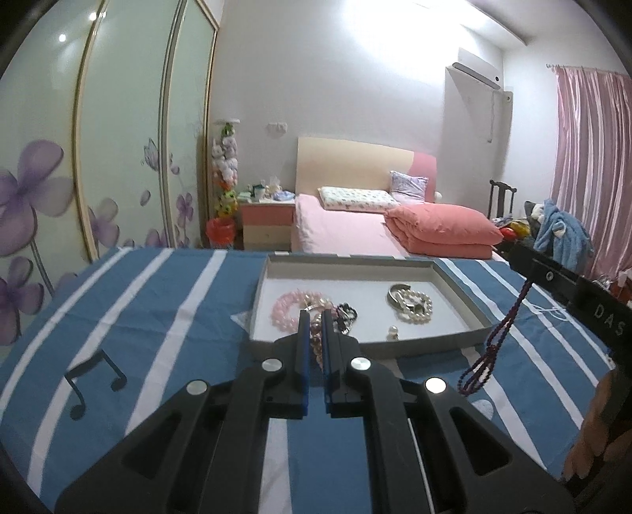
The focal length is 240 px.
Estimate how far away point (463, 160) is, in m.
2.283
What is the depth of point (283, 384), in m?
0.067
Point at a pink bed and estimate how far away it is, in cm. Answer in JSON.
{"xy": [344, 229], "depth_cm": 154.0}
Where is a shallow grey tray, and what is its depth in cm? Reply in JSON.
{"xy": [460, 295], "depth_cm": 35.2}
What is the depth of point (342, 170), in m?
2.163
